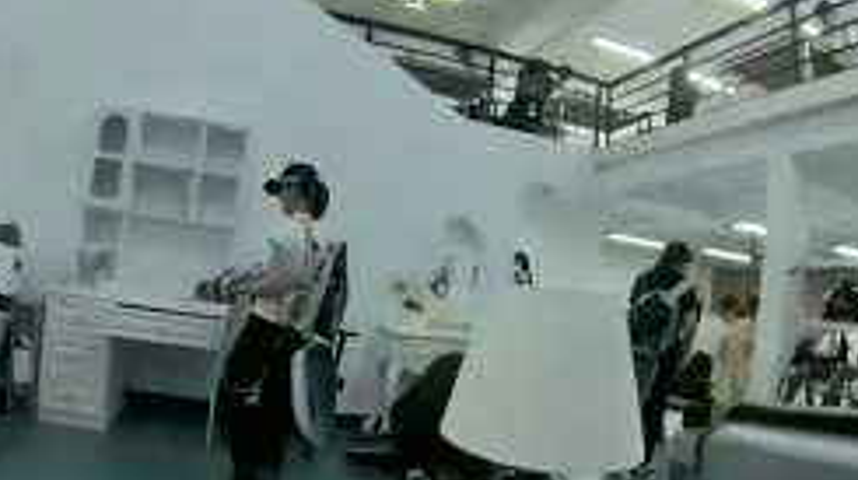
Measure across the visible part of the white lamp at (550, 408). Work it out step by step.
True size ≈ 19.6 cm
Opposite edges: (441, 422), (636, 398)
Apparent size = √((636 − 441)² + (422 − 398)²) = 196 px
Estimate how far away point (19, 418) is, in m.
2.616
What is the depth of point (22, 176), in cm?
304.8
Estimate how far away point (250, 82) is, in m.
3.363
